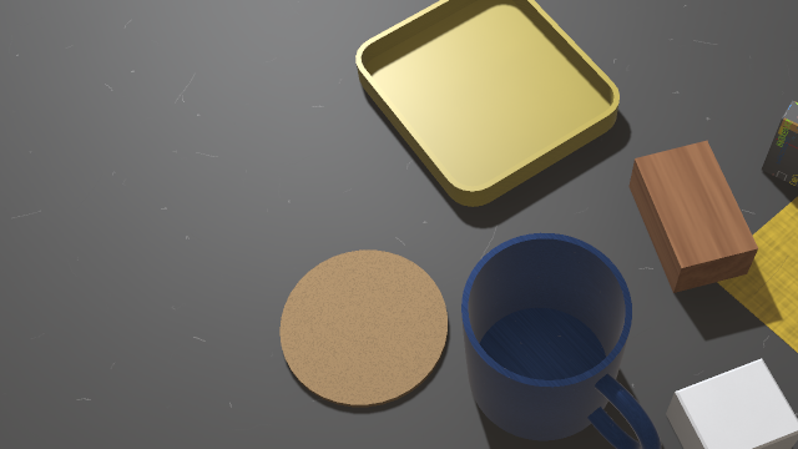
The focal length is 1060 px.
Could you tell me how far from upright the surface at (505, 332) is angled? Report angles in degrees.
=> 90 degrees
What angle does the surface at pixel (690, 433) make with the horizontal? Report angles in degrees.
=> 89 degrees
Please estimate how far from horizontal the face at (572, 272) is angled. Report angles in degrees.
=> 90 degrees
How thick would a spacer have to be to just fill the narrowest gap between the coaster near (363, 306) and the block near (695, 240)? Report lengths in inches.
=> 5 inches
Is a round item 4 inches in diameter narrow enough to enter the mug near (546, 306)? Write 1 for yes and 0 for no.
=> 0
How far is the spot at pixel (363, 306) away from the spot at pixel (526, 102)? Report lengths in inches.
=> 7 inches
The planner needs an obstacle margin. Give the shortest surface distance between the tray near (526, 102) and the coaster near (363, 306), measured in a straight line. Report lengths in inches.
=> 2 inches
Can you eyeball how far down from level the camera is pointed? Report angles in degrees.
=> 60 degrees
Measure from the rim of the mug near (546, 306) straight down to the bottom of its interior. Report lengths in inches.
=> 3 inches
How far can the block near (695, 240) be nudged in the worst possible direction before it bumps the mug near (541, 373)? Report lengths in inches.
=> 2 inches
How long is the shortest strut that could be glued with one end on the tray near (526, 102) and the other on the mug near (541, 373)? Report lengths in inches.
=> 3 inches
